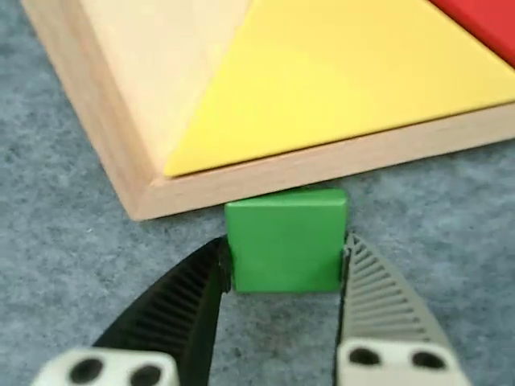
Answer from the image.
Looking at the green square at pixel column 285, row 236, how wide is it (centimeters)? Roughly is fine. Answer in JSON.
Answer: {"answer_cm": 4}
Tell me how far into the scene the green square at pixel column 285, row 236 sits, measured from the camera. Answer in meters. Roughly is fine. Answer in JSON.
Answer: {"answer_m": 0.11}
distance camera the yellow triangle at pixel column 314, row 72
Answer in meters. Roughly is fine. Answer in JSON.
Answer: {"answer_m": 0.09}
